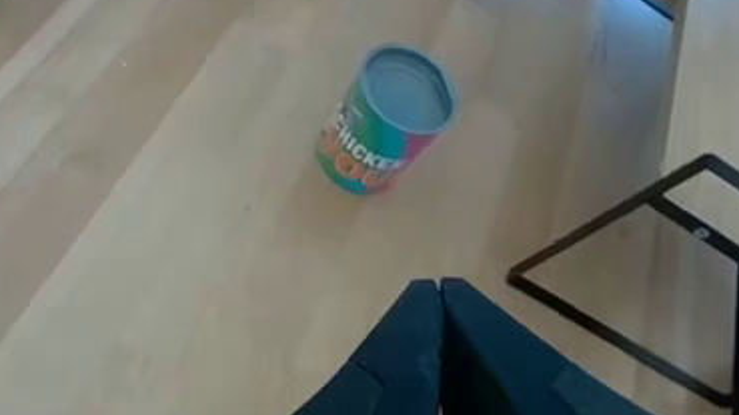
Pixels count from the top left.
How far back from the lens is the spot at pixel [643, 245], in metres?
Its depth is about 0.536m.
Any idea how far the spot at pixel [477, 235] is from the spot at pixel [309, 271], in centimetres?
About 13.4cm apart.
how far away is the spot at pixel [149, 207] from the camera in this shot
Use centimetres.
Around 38.5cm.
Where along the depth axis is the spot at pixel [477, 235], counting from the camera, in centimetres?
Around 47.3cm.
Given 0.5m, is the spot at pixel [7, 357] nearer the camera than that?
yes
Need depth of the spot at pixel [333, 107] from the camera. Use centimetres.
47.0cm.
